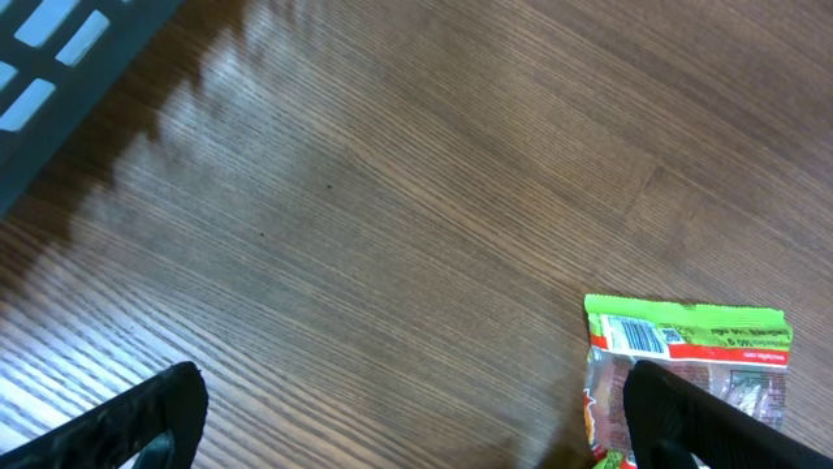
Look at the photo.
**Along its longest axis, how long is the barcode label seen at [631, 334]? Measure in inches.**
About 1.5in.

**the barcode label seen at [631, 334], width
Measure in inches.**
About 0.8in.

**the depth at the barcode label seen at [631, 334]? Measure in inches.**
About 10.1in.

